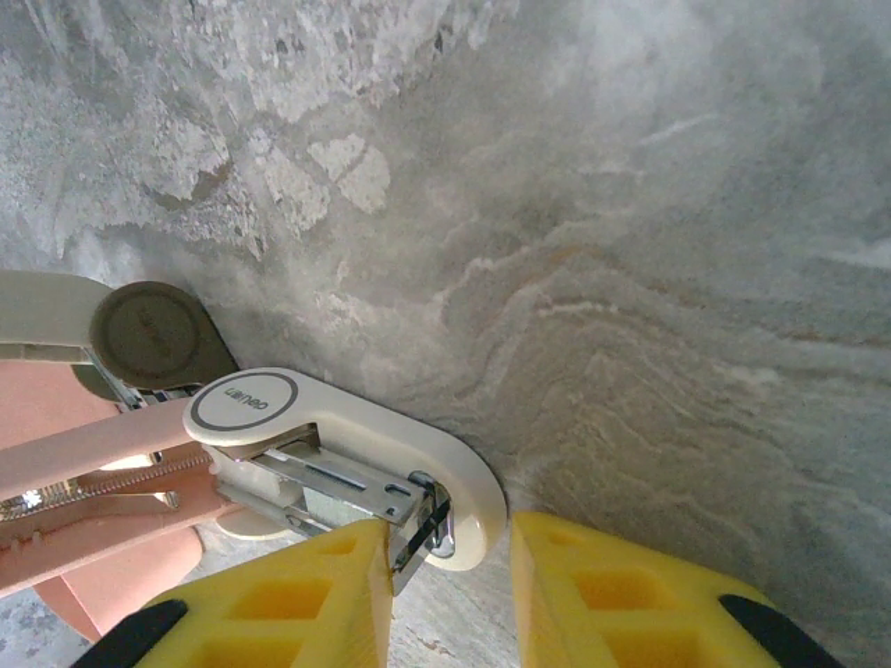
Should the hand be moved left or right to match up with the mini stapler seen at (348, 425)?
I'm going with left.
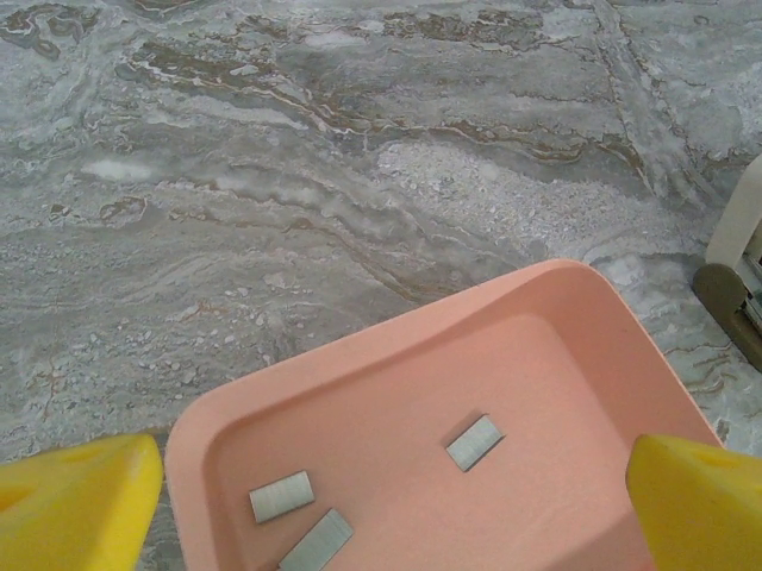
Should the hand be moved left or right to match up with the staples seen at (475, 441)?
I'm going with right.
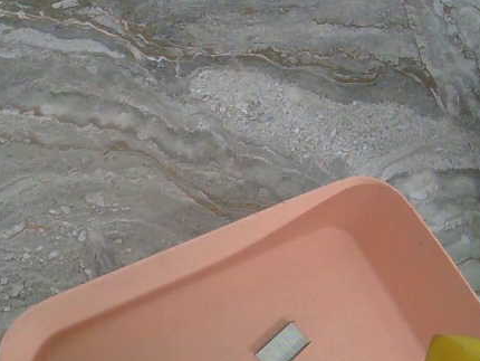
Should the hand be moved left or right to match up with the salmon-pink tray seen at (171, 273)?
I'm going with left.
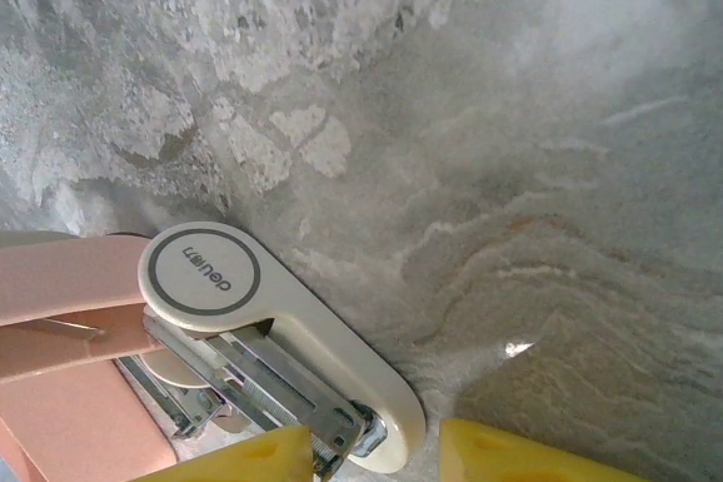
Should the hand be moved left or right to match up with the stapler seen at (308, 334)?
I'm going with left.
